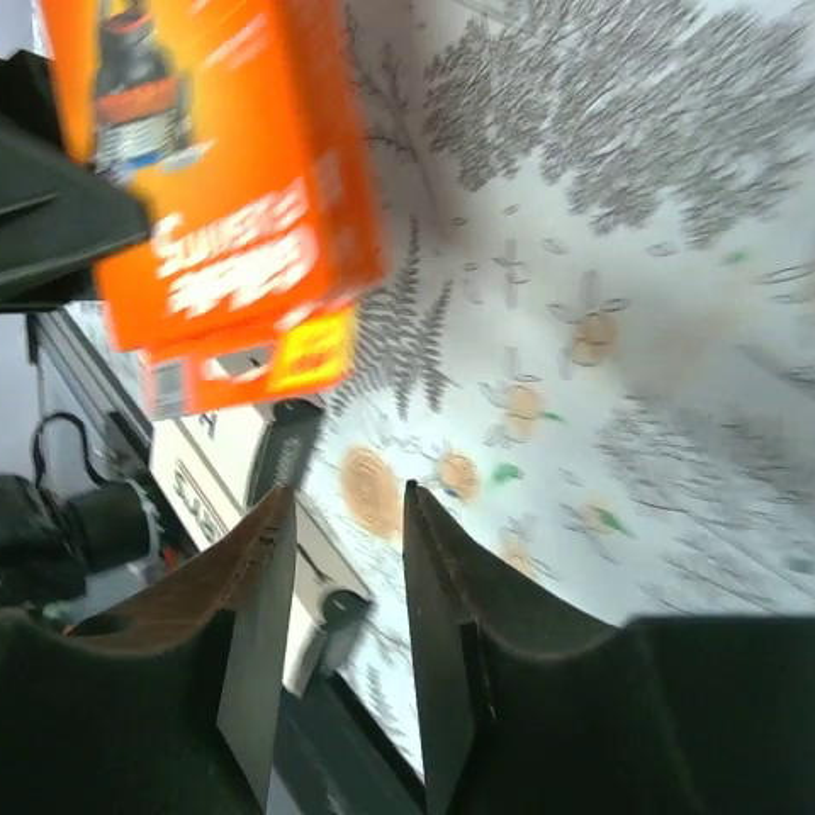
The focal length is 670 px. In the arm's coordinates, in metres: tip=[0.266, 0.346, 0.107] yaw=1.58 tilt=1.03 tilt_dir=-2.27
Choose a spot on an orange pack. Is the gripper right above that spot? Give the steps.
Orange pack: at (213, 106)
Spot straight below the gripper: (582, 428)
Offset right in the picture ≈ -0.065 m
Offset up in the picture ≈ 0.090 m
Picture right, in the arm's axes = (cos(yaw), sin(yaw)) = (cos(1.58), sin(1.58)) = (-0.009, 1.000)
Picture up, in the arm's axes = (-sin(yaw), cos(yaw)) = (-1.000, -0.009)
Move = offset right × picture right + offset up × picture up = -0.065 × (-0.009, 1.000) + 0.090 × (-1.000, -0.009) = (-0.089, -0.066) m
Goal = tip + move = (0.266, 0.346) + (-0.089, -0.066) = (0.177, 0.280) m
Distance to move = √((-0.089)² + (-0.066)²) = 0.111 m
Lined up (within 0.02 m)? 0.111 ≥ 0.02, so no
